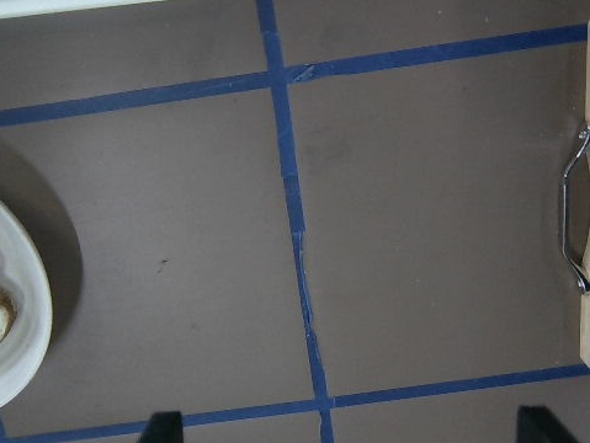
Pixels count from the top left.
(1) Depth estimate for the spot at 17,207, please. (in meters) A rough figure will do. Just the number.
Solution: 0.38
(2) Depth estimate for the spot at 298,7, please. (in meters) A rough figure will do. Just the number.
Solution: 0.34
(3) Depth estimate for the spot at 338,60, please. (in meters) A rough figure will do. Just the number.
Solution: 0.35
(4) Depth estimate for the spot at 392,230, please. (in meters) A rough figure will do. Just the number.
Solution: 0.38
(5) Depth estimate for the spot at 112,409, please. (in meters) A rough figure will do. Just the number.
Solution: 0.43
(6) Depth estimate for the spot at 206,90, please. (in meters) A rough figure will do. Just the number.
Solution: 0.35
